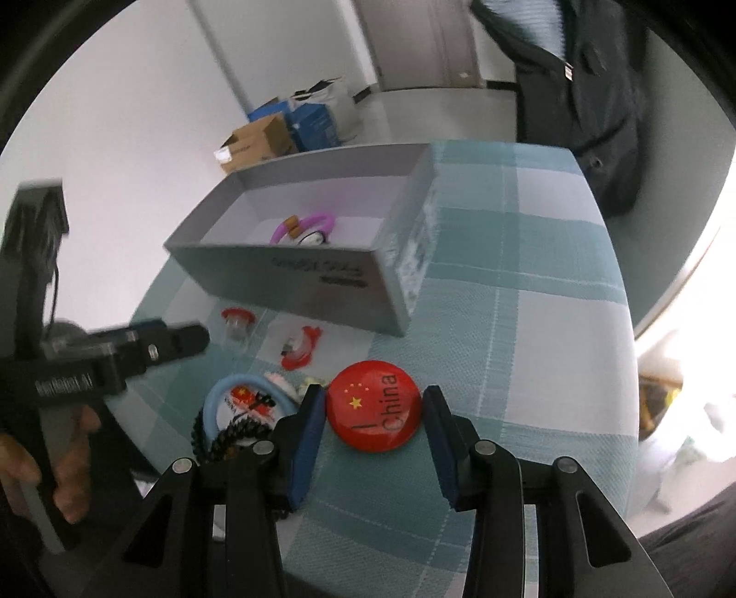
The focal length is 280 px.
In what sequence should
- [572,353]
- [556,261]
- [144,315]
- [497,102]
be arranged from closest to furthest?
[572,353] → [556,261] → [144,315] → [497,102]

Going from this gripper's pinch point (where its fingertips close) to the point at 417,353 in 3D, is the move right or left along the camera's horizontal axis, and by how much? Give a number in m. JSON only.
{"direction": "right", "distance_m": 0.020}

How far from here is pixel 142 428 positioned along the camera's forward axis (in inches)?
6.04

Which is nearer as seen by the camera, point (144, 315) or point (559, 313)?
point (559, 313)

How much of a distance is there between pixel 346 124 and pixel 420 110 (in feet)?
1.68

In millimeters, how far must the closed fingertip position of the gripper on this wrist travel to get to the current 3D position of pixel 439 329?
47

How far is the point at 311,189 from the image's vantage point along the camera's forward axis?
202 mm

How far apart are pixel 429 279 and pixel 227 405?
134 millimetres

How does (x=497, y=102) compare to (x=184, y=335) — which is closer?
(x=184, y=335)

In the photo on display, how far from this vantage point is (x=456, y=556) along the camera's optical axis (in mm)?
84

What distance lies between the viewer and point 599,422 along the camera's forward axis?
9.5 centimetres

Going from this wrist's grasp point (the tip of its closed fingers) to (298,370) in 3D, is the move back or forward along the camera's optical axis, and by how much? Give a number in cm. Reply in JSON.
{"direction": "forward", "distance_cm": 2.3}

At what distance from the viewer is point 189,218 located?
0.18m

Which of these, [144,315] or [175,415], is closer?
[175,415]

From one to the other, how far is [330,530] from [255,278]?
0.14m

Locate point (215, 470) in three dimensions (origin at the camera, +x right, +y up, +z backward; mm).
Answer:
(-49, -46, -68)

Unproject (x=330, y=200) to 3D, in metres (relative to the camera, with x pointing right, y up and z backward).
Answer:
(-0.035, 0.092, -0.205)

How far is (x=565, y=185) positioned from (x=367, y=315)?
0.20 meters

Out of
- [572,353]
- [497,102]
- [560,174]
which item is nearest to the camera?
[572,353]

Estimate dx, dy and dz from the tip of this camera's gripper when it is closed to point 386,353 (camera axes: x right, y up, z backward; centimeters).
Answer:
(0.4, 1.9, -1.5)

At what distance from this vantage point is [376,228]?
7.80 inches

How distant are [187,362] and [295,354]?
0.10m

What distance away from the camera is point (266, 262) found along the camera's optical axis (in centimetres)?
13.0

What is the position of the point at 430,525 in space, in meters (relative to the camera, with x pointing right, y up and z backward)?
(0.023, -0.086, -0.095)

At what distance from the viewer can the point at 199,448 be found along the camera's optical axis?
0.13 metres

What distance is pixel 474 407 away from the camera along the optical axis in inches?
4.67

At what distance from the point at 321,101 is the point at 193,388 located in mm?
1398
